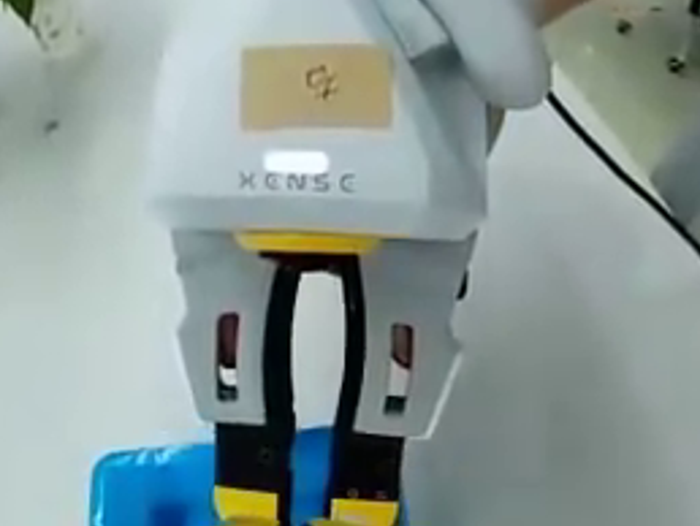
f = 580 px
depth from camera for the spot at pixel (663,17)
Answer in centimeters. 218 centimeters
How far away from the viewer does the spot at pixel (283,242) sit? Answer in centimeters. 11 centimeters
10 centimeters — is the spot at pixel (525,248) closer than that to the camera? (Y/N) N
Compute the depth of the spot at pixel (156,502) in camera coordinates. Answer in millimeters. 236 millimeters
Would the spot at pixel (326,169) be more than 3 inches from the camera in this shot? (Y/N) Y
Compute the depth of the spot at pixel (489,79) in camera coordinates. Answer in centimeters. 10 centimeters
